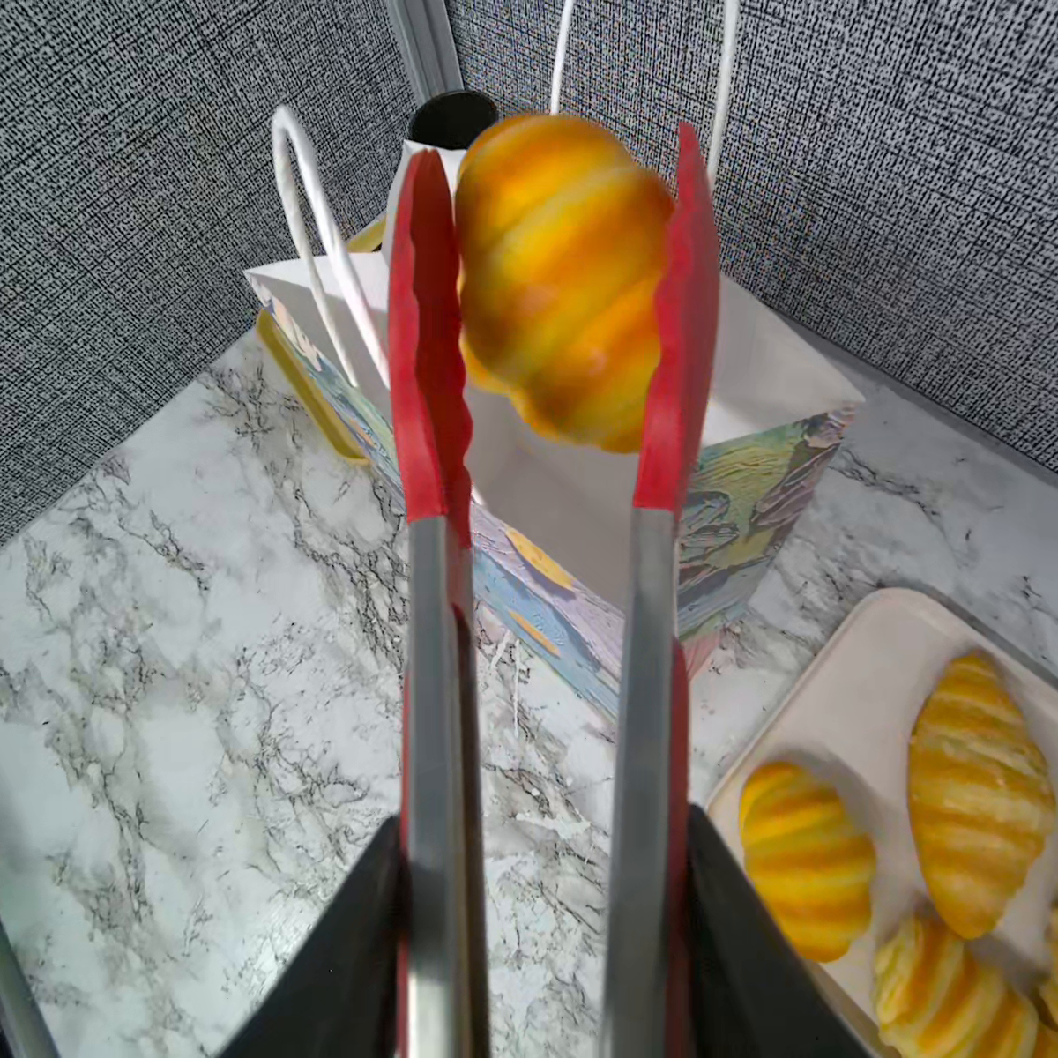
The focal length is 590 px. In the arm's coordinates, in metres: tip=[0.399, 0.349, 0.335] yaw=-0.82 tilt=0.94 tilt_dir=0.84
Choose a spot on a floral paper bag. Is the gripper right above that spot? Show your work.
Floral paper bag: pixel (765, 514)
Spot straight below the gripper: (599, 839)
Offset right in the picture: about 0.076 m
Offset up in the picture: about 0.106 m
Picture right, in the arm's axes = (cos(yaw), sin(yaw)) = (cos(-0.82), sin(-0.82)) = (0.682, -0.731)
Picture up, in the arm's axes = (-sin(yaw), cos(yaw)) = (0.731, 0.682)
Move = offset right * picture right + offset up * picture up = 0.076 * (0.682, -0.731) + 0.106 * (0.731, 0.682) = (0.129, 0.017) m
Target = tip + move = (0.399, 0.349) + (0.129, 0.017) = (0.528, 0.366) m
Length of the move = sqrt(0.129^2 + 0.017^2) = 0.130 m
Lined up (within 0.02 m)? 0.130 >= 0.02, so no
